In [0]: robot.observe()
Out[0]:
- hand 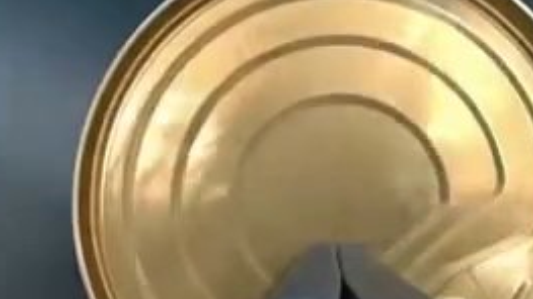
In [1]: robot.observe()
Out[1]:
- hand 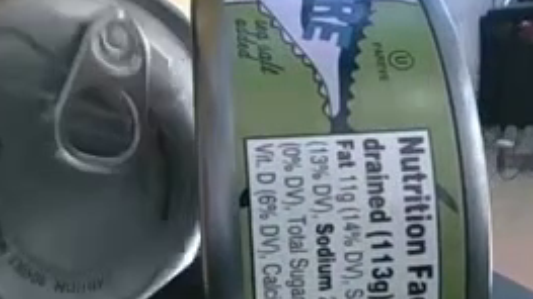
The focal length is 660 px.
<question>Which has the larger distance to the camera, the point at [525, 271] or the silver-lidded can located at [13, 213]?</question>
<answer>point at [525, 271]</answer>
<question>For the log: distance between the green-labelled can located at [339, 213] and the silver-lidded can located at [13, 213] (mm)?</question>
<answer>64</answer>
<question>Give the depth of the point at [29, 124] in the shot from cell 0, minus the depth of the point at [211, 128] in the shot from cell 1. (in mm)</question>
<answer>50</answer>
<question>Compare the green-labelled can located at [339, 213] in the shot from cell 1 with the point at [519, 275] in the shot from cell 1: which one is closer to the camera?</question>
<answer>green-labelled can located at [339, 213] in the shot from cell 1</answer>
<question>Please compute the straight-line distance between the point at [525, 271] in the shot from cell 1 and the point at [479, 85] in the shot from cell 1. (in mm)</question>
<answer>986</answer>
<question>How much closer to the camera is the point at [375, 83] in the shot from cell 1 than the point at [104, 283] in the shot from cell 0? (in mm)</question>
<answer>29</answer>
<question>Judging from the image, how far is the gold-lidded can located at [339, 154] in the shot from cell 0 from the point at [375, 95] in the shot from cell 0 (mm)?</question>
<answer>12</answer>
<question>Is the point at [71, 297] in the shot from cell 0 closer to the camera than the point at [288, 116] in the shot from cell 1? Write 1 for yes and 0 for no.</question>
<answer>0</answer>
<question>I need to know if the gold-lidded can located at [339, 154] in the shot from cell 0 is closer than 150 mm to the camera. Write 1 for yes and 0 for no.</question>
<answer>1</answer>
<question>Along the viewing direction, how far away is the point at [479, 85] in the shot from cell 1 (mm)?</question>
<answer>2613</answer>
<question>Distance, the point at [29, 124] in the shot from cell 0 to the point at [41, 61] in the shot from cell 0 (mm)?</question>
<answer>12</answer>
